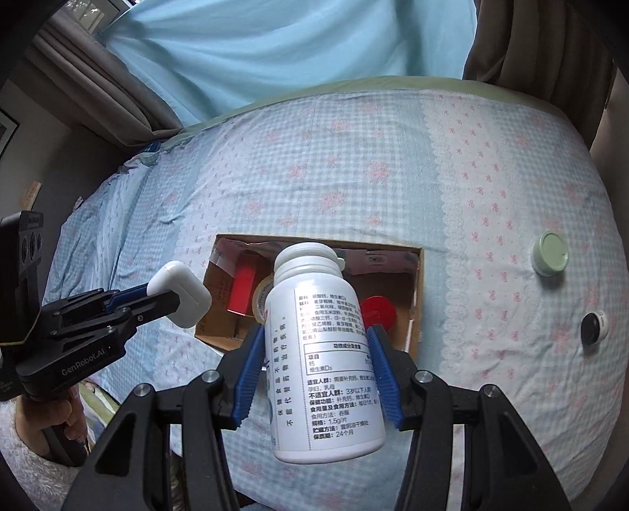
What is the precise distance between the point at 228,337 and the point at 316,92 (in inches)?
24.64

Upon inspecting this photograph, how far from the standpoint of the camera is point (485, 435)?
4.5cm

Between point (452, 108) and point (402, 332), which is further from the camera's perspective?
point (452, 108)

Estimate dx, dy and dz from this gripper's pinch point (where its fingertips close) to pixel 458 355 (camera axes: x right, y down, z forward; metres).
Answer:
(0.206, 0.086, 0.158)

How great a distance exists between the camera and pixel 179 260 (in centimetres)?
51.7

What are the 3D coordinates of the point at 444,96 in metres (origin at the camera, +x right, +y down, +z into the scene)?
(0.298, -0.400, 0.390)

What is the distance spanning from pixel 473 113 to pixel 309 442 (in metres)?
0.61

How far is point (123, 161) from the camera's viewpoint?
0.78 meters

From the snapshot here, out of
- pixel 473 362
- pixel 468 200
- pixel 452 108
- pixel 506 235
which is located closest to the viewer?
pixel 473 362

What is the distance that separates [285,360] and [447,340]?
0.30 meters

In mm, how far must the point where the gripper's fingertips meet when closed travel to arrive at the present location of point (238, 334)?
321

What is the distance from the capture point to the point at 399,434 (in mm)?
278

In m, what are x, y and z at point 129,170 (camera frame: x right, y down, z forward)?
(-0.744, -0.398, 0.694)

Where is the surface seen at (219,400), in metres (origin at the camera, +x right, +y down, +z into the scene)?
(-0.032, 0.044, 0.068)

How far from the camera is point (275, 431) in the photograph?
80mm

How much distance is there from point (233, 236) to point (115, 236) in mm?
659

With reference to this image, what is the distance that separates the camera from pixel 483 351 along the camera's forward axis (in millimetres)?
273

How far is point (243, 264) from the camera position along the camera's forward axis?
0.40 m

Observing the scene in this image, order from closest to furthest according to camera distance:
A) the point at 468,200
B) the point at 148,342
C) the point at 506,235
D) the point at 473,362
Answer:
the point at 473,362, the point at 506,235, the point at 468,200, the point at 148,342

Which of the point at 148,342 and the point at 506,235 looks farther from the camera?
the point at 148,342

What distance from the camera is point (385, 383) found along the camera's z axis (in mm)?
82

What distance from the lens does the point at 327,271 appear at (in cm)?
12.0

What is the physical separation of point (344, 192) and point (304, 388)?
0.38 metres

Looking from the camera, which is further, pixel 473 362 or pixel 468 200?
pixel 468 200

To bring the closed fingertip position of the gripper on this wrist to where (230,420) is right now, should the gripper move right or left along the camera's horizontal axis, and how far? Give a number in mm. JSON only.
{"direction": "left", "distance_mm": 28}

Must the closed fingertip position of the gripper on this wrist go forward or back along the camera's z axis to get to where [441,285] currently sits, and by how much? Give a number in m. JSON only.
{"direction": "forward", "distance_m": 0.193}

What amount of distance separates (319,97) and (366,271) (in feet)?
1.57
